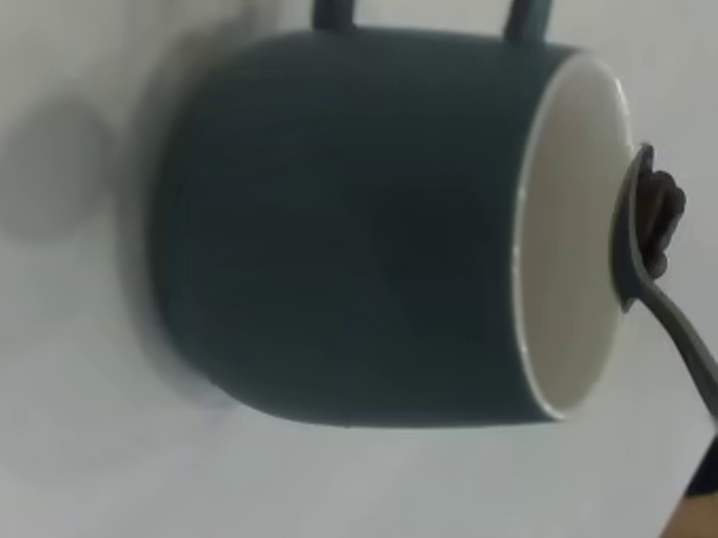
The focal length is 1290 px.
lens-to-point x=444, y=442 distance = 458 mm
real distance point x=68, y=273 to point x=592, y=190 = 125 mm
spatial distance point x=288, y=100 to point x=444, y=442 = 217 mm
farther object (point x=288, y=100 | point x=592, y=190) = point x=592, y=190
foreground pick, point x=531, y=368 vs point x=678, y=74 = point x=531, y=368
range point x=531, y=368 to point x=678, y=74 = 480 mm
